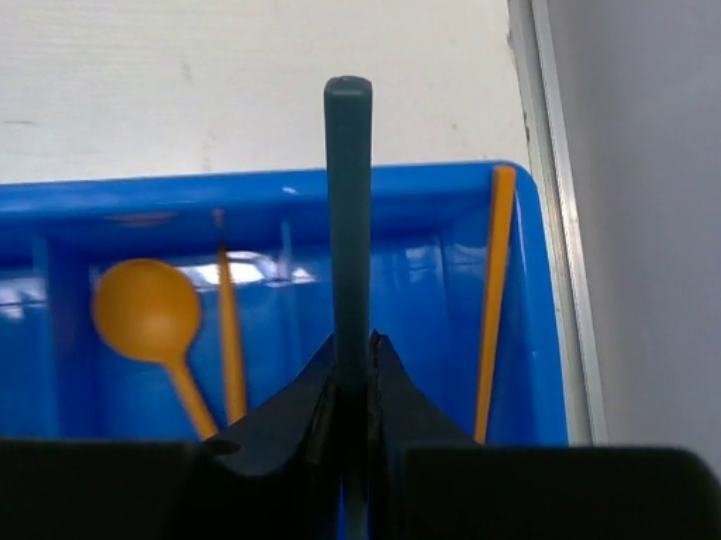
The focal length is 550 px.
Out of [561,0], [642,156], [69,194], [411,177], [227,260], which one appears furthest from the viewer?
[561,0]

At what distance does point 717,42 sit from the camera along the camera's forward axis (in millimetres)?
246

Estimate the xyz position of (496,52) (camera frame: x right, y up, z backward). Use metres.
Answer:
(0.074, 0.118, -0.298)

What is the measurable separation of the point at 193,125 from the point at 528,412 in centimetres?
19.5

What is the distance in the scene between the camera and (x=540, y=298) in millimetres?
198

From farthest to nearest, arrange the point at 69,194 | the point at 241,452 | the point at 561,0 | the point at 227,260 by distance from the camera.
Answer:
1. the point at 561,0
2. the point at 227,260
3. the point at 69,194
4. the point at 241,452

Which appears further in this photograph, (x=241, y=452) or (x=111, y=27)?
(x=111, y=27)

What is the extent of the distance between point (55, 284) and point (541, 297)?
0.172 metres

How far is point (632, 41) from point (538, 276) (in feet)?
0.588

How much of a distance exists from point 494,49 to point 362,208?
0.246m

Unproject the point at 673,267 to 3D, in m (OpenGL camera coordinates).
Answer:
(0.163, 0.001, -0.279)

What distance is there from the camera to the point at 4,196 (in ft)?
0.542

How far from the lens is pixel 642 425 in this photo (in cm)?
30.1

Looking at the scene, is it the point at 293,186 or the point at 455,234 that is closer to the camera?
the point at 293,186

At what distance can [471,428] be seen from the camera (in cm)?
24.9

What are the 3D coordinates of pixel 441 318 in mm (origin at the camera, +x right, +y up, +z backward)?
(40, -24, -272)

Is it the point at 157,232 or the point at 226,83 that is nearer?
the point at 157,232

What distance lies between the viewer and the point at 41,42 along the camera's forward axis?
0.252m

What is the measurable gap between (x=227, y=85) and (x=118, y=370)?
141 millimetres

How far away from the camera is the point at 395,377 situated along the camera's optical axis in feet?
0.357

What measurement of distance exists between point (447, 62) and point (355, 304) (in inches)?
9.02

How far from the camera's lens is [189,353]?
248 mm

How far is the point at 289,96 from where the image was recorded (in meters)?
0.272
